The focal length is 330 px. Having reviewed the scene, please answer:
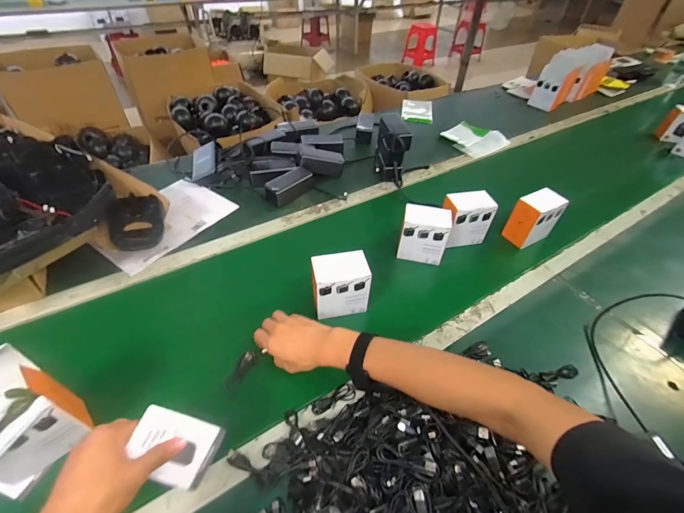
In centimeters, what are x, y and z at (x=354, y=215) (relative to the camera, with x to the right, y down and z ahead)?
(3.3, -10.9, 88.1)

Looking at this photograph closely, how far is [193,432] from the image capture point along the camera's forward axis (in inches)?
15.75

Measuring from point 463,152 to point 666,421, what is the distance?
83.2 cm

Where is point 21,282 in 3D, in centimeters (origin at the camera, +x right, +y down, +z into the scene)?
(-54.7, 4.4, 56.3)

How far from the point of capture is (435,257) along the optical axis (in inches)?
28.82

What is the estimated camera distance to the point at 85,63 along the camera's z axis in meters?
1.783

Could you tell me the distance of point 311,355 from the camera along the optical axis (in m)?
0.498

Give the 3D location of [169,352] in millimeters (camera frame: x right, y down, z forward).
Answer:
(-383, 213, 731)

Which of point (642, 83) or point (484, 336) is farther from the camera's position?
point (642, 83)

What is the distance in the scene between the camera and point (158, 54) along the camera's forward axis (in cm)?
199.8

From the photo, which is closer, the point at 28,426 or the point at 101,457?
the point at 101,457

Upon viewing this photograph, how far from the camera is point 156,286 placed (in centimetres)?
74.1

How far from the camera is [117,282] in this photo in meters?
0.668

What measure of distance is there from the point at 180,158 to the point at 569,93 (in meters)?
1.589

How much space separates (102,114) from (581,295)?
7.770 feet

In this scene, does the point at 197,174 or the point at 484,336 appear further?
the point at 197,174

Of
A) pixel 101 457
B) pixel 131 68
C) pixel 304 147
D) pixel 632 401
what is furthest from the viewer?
pixel 131 68

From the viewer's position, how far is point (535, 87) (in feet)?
4.510

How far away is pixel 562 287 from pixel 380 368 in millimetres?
503

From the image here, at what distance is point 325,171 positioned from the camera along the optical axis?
3.043 ft

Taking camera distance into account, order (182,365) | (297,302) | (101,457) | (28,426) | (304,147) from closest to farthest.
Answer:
(101,457)
(28,426)
(182,365)
(297,302)
(304,147)

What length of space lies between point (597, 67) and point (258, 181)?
5.206 feet

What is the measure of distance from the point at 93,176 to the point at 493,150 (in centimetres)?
115.7
